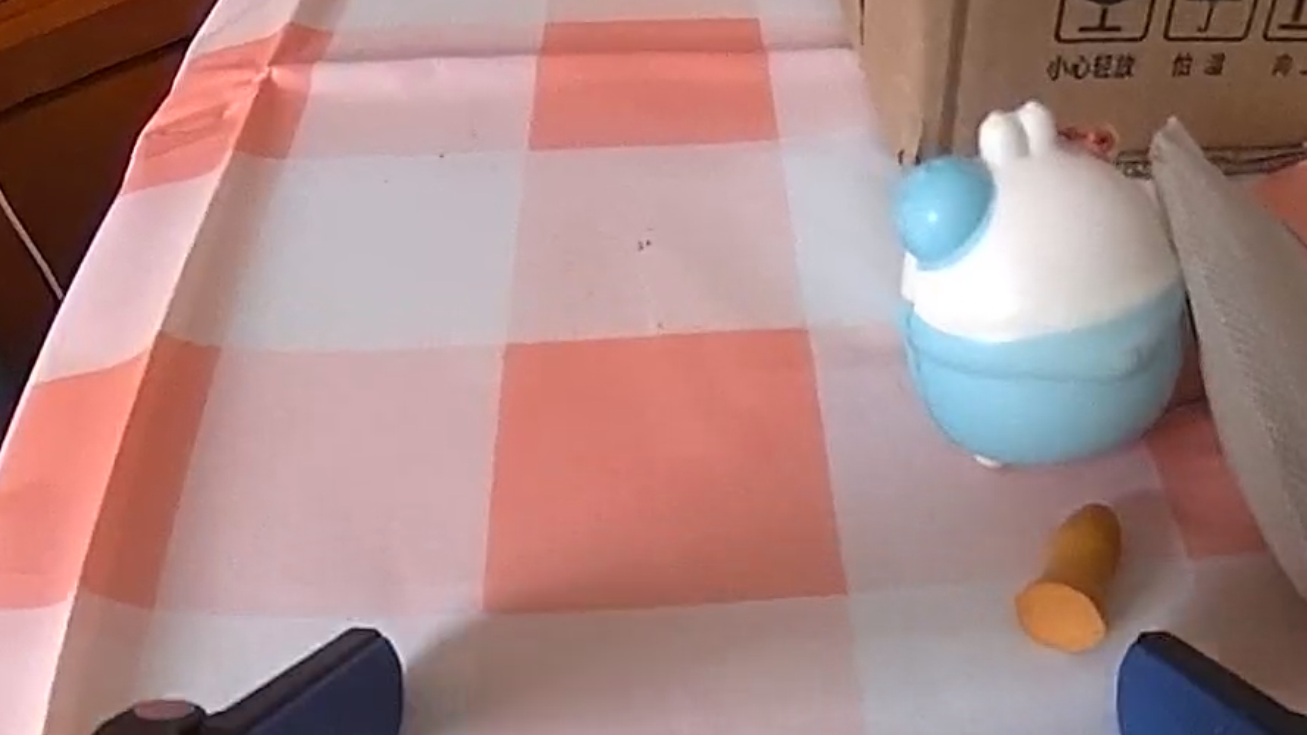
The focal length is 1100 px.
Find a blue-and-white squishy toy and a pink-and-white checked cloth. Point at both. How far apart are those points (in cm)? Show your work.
Blue-and-white squishy toy: pixel (1038, 260), depth ≈ 15.0 cm
Pink-and-white checked cloth: pixel (475, 319), depth ≈ 19.8 cm
Difference in the image plane ≈ 9.2 cm
Depth difference = 19.8 - 15.0 = 4.8 cm
Distance = sqrt(difference in the image plane^2 + depth difference^2) = sqrt(9.2^2 + 4.8^2) = 10.4 cm
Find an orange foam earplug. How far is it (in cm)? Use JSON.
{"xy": [1063, 604], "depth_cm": 14.9}
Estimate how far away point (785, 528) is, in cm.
17.0
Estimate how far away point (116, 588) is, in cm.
15.3
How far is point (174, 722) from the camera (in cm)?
9.0
